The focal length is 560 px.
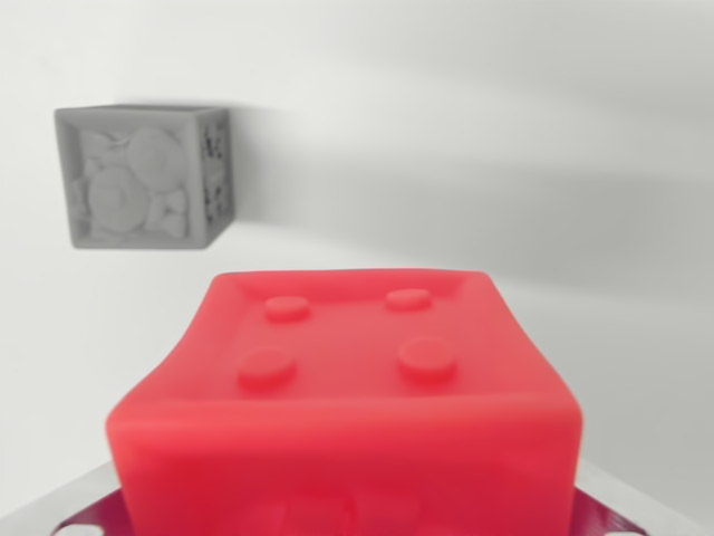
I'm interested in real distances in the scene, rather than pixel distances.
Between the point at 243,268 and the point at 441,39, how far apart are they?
14.4 cm

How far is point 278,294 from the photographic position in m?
0.10

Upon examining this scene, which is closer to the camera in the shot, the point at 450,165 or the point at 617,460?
the point at 450,165

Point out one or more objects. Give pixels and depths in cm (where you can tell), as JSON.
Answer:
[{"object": "red cube", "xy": [346, 402]}, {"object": "grey cube", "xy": [143, 176], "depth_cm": 22.4}]

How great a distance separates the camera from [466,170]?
27.2 centimetres

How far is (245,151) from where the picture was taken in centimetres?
27.0

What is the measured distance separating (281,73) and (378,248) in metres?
0.09

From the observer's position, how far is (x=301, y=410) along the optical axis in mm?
68

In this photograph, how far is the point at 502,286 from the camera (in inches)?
11.33

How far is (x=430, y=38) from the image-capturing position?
255 mm

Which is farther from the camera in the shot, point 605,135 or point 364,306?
point 605,135

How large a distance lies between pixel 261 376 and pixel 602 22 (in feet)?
0.82

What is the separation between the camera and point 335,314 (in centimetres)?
9.5

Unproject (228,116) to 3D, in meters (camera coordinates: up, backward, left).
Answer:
(0.071, -0.264, 0.064)

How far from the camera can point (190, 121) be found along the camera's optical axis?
216 millimetres

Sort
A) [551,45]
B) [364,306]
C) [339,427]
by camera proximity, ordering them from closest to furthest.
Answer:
[339,427], [364,306], [551,45]

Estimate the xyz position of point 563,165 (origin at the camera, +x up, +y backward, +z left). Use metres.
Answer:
(0.050, -0.271, -0.094)
